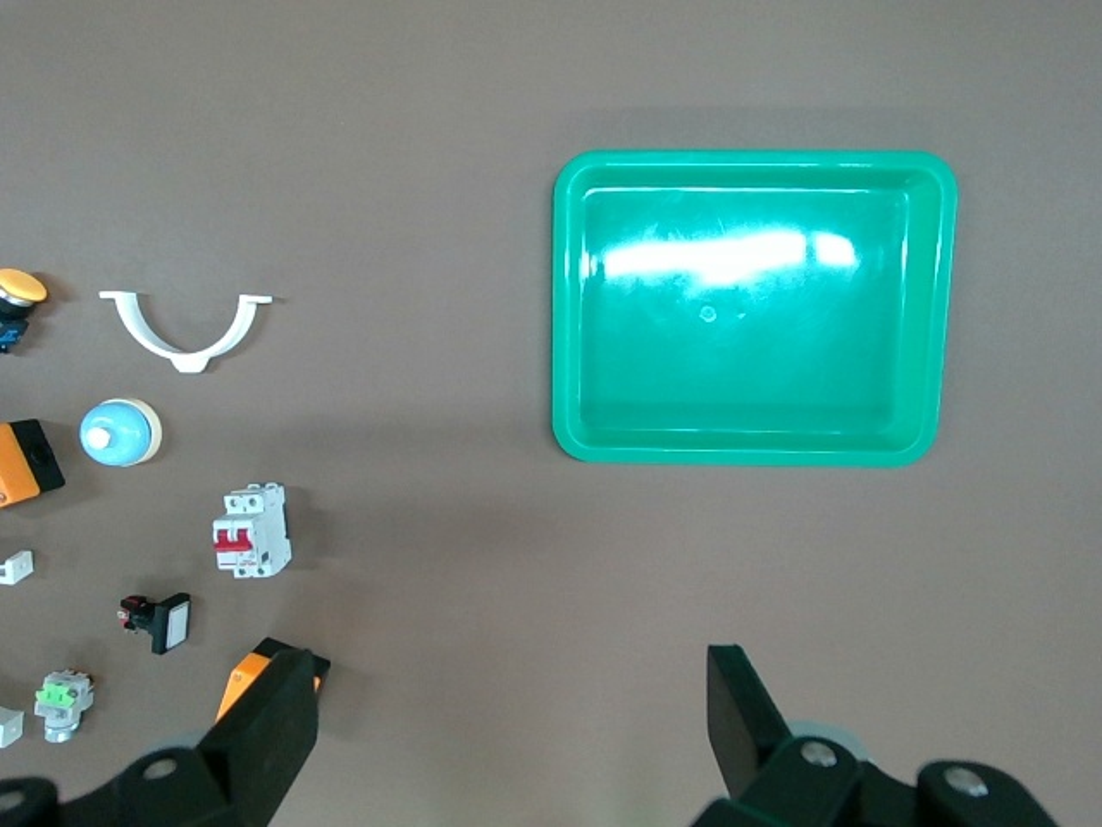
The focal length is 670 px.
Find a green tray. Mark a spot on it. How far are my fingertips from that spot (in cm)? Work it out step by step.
Where the fingertips would meet: at (511, 659), depth ≈ 16.4 cm
Green tray: at (751, 300), depth ≈ 59.0 cm
Ahead = object depth - fingertip depth = 59.0 - 16.4 = 42.6 cm
Right of the fingertips ≈ 18.5 cm
Down from the fingertips ≈ -16.2 cm
Distance = √(ahead² + right² + down²) = √(42.6² + 18.5² + (-16.2)²) = 49.2 cm
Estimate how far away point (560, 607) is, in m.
0.637
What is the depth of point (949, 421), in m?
0.595
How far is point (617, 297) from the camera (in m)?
0.596
